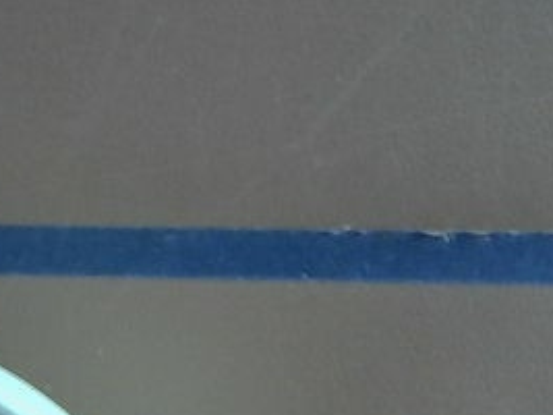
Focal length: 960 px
<question>Work out how far the spot at pixel (467,343) is from the spot at pixel (44,36).
A. 10 centimetres
B. 30 centimetres
C. 21 centimetres
D. 14 centimetres</question>
<answer>A.</answer>
<question>Depth reading at the spot at pixel (549,152)?
A. 27 centimetres
B. 19 centimetres
C. 13 centimetres</question>
<answer>B.</answer>
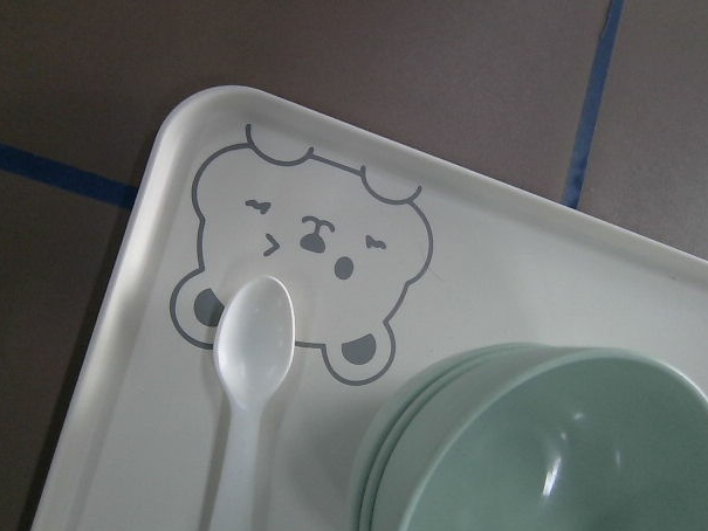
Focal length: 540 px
<question>Work out how far the spot at pixel (478,323) is from the spot at pixel (11,342).
A. 20 centimetres
B. 12 centimetres
C. 34 centimetres</question>
<answer>A.</answer>
<question>Depth reading at the spot at pixel (270,470)?
A. 181 centimetres
B. 92 centimetres
C. 46 centimetres
D. 23 centimetres</question>
<answer>D.</answer>
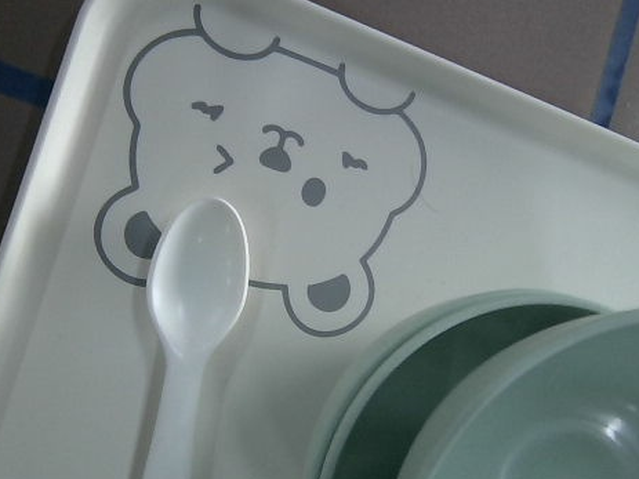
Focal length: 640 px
<question>Work out how far the spot at pixel (624,188) is from the spot at pixel (345,340).
A. 10 centimetres
B. 7 centimetres
C. 19 centimetres
D. 14 centimetres</question>
<answer>D.</answer>
<question>Depth reading at the spot at pixel (345,340)?
A. 16 centimetres
B. 10 centimetres
C. 24 centimetres
D. 7 centimetres</question>
<answer>C.</answer>
